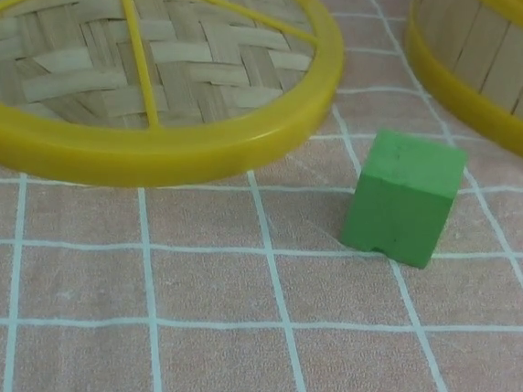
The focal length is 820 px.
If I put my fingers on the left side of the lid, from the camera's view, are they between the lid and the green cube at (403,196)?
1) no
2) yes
1

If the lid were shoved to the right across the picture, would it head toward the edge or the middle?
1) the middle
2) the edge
1

